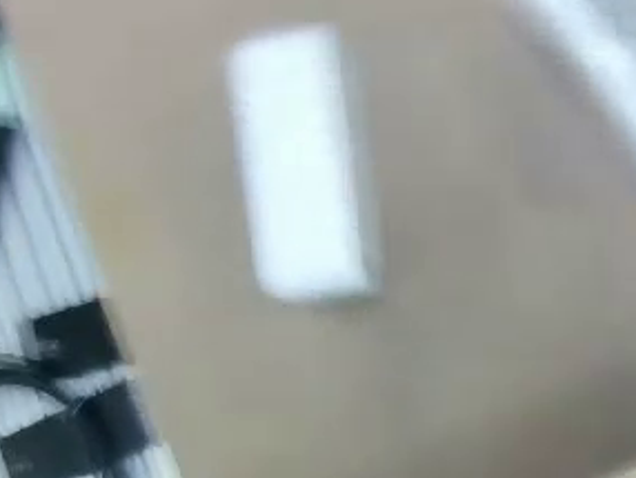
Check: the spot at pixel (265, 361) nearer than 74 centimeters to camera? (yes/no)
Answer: Yes.
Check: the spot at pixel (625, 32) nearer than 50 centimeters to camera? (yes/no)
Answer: Yes.
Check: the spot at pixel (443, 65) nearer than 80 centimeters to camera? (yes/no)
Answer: Yes.
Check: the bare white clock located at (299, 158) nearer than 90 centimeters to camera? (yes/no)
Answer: Yes.
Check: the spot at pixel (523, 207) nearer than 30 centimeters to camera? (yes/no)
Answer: No.
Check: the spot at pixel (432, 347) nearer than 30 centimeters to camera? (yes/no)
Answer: No.
